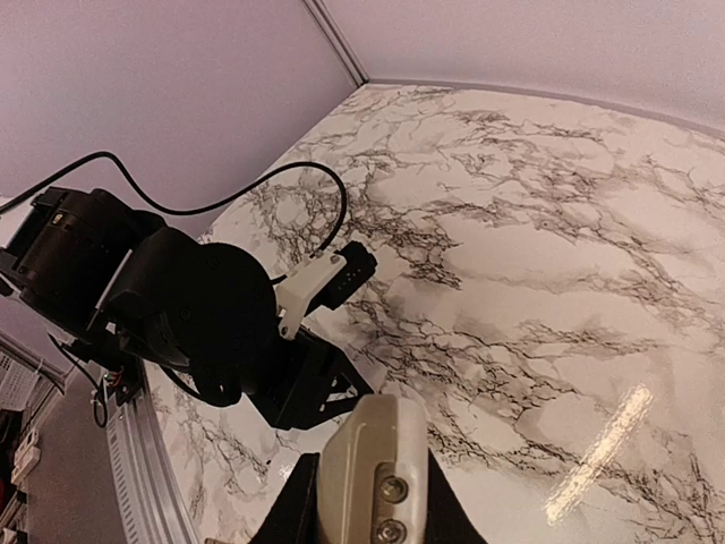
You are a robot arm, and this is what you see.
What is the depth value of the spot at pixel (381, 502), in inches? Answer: 2.4 in
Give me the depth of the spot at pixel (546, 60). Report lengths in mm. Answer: 461 mm
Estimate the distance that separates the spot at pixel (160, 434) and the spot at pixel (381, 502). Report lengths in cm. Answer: 50.8 cm
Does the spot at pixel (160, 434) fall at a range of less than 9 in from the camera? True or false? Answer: false
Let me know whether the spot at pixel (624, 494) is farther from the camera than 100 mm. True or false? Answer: true
